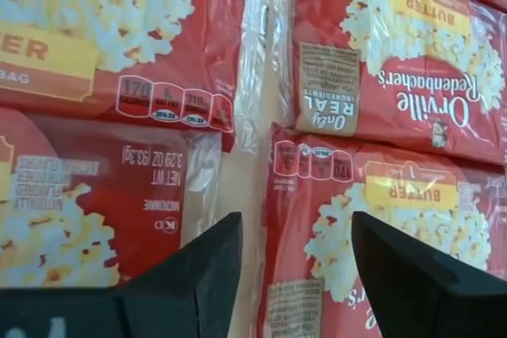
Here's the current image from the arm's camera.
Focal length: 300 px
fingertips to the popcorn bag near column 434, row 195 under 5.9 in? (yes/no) yes
